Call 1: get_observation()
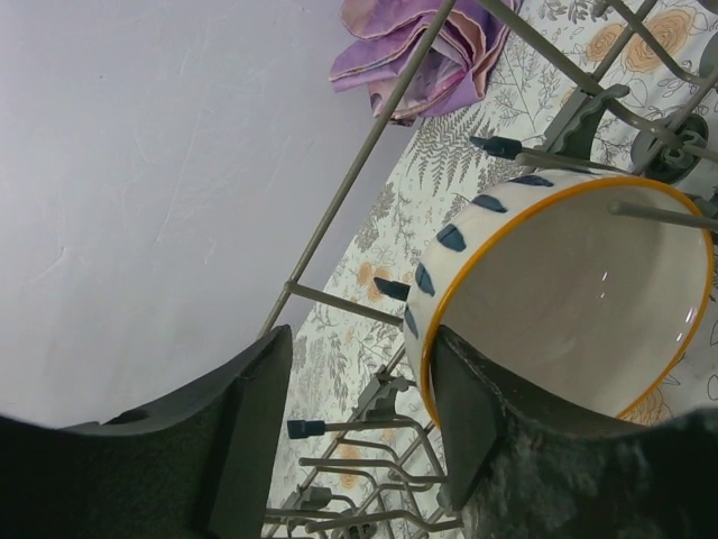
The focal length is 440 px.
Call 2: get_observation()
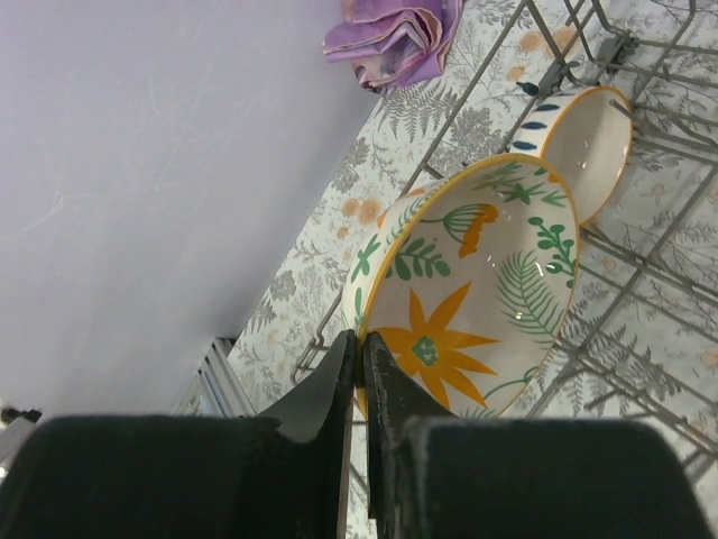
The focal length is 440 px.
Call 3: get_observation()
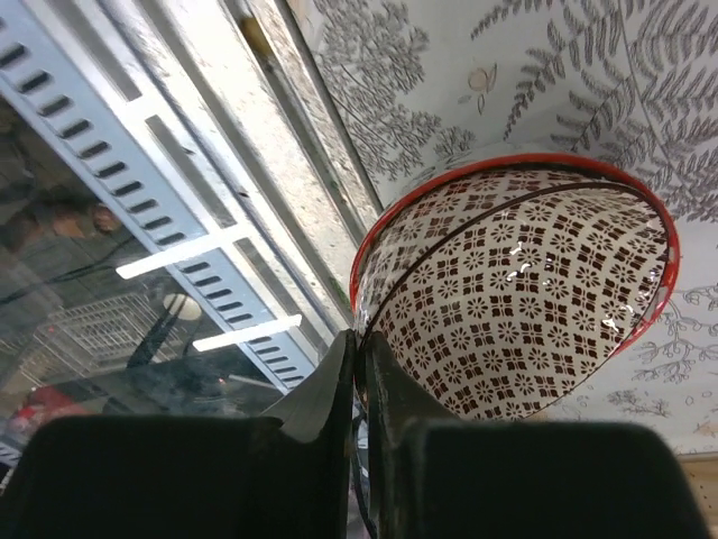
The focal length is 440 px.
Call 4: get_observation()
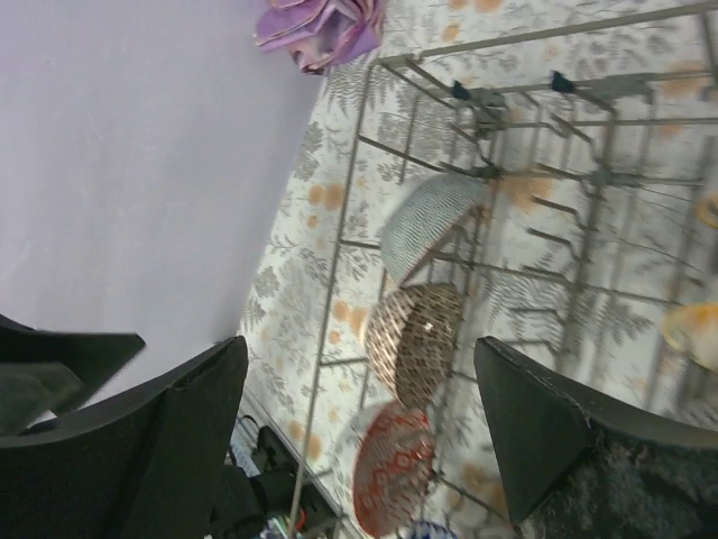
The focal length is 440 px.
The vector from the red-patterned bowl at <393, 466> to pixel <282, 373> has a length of 308 millimetres.
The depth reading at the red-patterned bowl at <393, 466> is 415 millimetres.
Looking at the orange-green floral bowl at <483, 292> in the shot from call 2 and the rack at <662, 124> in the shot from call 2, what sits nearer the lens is the orange-green floral bowl.
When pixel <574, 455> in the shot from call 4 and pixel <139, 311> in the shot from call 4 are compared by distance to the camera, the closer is pixel <574, 455> in the shot from call 4.
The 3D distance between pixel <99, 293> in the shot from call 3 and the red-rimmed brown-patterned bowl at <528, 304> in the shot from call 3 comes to 248 millimetres.
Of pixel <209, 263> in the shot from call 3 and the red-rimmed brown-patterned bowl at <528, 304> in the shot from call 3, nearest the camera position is the red-rimmed brown-patterned bowl at <528, 304> in the shot from call 3.
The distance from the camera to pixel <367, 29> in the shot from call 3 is 161 millimetres.
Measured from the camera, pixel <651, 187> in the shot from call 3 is 195 millimetres away.
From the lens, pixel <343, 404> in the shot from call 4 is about 586 millimetres away.
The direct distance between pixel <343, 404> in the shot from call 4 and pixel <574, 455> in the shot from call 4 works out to 545 millimetres.
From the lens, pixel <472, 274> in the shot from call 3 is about 194 millimetres away.
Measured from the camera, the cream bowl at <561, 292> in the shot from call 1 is 177 millimetres away.
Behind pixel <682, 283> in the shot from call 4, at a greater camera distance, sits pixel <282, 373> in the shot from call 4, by 346 millimetres.
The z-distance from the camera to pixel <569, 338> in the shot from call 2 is 407 millimetres.
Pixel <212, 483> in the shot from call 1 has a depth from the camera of 67 millimetres.
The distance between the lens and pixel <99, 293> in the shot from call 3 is 269 millimetres.
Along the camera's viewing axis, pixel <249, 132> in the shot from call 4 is 665 millimetres out.
